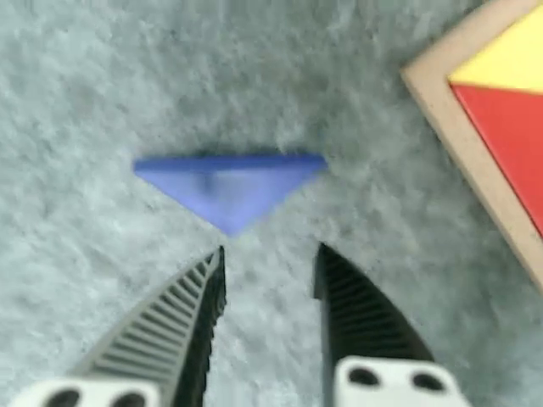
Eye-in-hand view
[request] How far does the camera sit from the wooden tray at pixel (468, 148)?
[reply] 14.6 cm
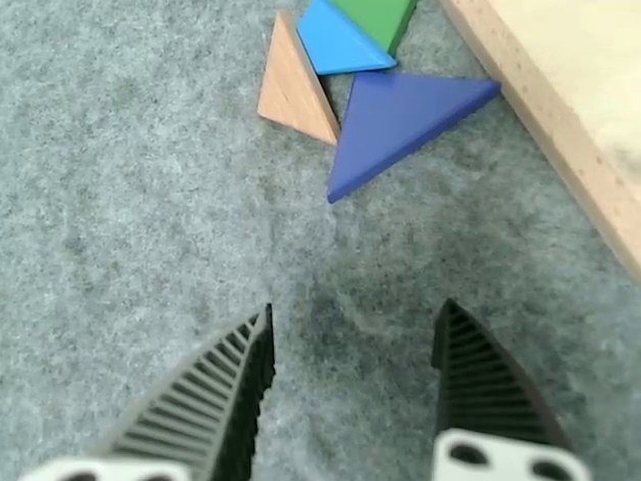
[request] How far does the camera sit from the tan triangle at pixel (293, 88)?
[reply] 14.5 cm
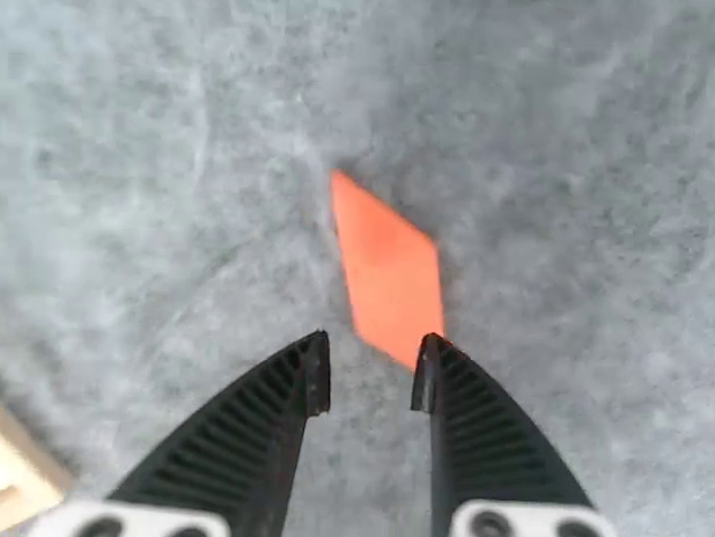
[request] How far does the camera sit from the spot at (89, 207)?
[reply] 15.4 cm
